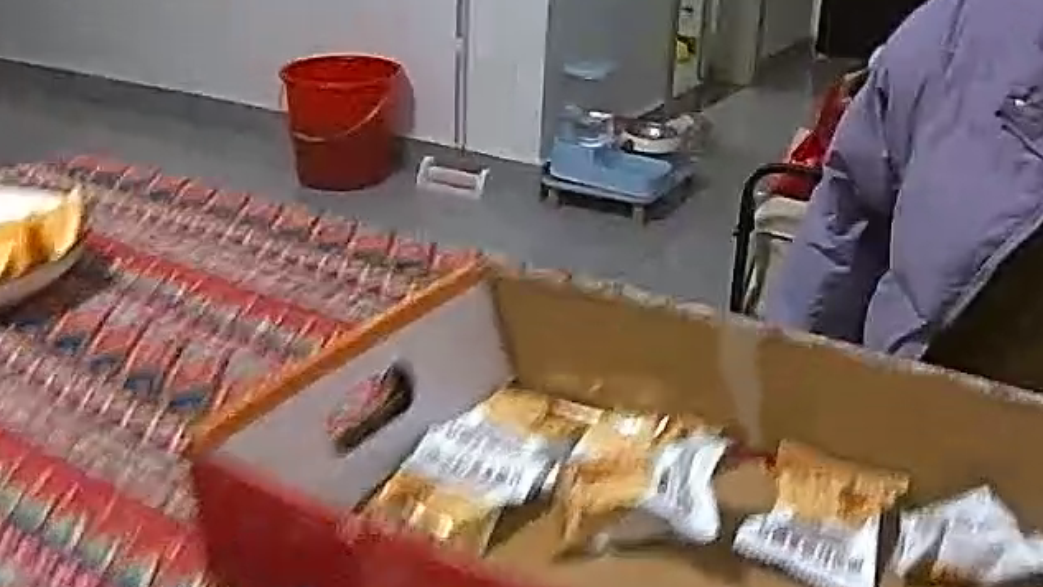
If the hand sits mid-frame, which side of it, left or right, has less room to spare because of the red bucket located at [343, 106]? -> left
Which side of the image, right or left, is nearer to the white packet located at [966, 536]? -> right
